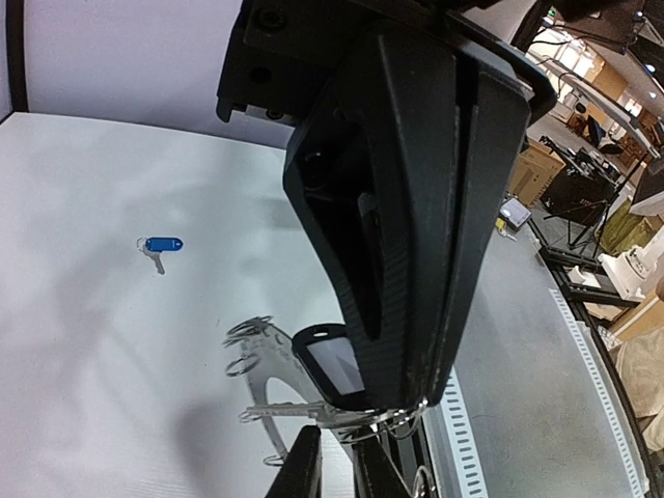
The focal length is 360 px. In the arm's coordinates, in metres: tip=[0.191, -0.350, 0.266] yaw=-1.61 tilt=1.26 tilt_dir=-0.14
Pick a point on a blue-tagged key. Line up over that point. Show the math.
Blue-tagged key: at (156, 244)
Going straight down, the gripper lands at: (334, 440)
Offset right in the image ≈ -0.162 m
Offset up in the image ≈ 0.285 m
Image right, in the arm's axes = (cos(yaw), sin(yaw)) = (cos(-1.61), sin(-1.61)) = (-0.039, -0.999)
Image up, in the arm's axes = (-sin(yaw), cos(yaw)) = (0.999, -0.039)
Move = offset right × image right + offset up × image up = -0.162 × (-0.039, -0.999) + 0.285 × (0.999, -0.039) = (0.291, 0.151) m
Goal = tip + move = (0.191, -0.350) + (0.291, 0.151) = (0.482, -0.199) m
Distance to move = √(0.291² + 0.151²) = 0.328 m
Lined up to begin with (within 0.02 m)? 0.328 ≥ 0.02, so no
